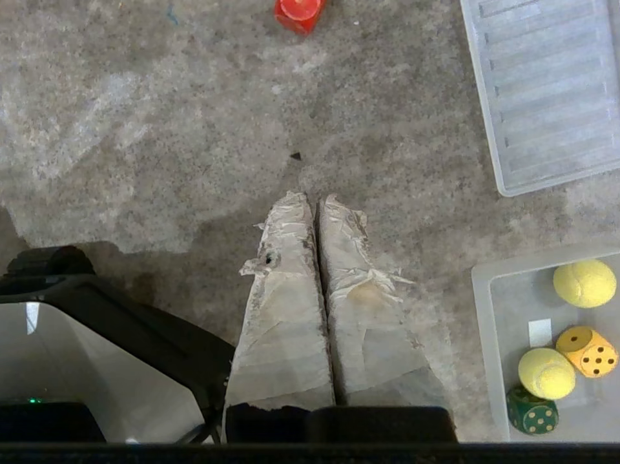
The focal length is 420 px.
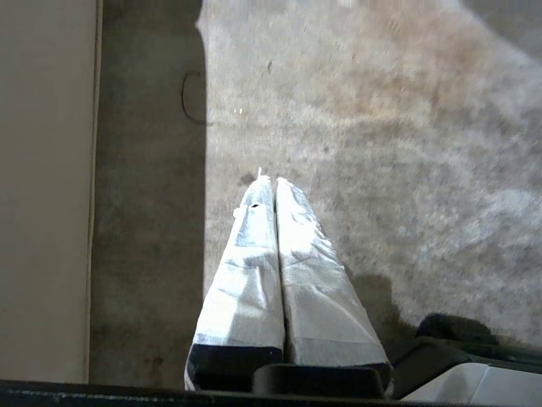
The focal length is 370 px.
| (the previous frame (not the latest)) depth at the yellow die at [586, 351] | 0.56 metres. |
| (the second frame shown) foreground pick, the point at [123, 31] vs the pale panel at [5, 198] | The pale panel at [5, 198]. |
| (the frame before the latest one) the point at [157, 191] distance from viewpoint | 0.56 metres. |
